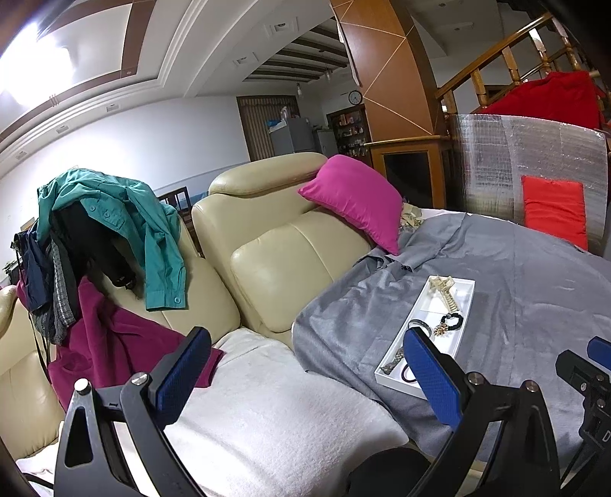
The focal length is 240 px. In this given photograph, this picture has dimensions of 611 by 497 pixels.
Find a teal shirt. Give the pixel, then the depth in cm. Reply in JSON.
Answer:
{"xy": [126, 214], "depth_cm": 51.1}

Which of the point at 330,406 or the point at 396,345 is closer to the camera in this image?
the point at 330,406

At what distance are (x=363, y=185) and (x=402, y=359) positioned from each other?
0.597m

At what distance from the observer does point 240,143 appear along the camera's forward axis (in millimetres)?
4083

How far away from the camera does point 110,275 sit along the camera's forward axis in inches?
18.25

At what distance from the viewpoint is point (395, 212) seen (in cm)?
86.1

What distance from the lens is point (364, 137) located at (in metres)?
4.626

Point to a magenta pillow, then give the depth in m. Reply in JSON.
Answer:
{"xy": [355, 201], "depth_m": 0.750}

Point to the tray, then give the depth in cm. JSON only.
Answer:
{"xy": [468, 285], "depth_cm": 50.7}

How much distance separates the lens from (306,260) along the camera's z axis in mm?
718

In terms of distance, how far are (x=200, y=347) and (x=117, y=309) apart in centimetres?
59.5

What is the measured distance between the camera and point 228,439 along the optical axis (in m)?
0.324

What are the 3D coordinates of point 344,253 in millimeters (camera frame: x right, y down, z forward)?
(132, -31, 776)

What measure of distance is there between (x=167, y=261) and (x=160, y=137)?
3.835 meters

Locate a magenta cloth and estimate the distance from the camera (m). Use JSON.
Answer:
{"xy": [115, 344], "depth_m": 0.419}

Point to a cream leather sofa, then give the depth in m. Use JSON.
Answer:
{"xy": [275, 249], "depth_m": 0.711}

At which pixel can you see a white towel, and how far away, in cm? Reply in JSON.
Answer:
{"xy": [275, 413], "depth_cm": 37.8}

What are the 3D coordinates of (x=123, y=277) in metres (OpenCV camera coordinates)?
(-0.492, 0.040, 0.497)

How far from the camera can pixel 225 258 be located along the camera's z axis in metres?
0.734

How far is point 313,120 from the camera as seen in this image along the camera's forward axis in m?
5.096

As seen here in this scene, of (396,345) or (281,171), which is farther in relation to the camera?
(281,171)

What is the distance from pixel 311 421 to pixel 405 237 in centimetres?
70.4

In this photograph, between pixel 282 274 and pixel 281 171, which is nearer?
pixel 282 274
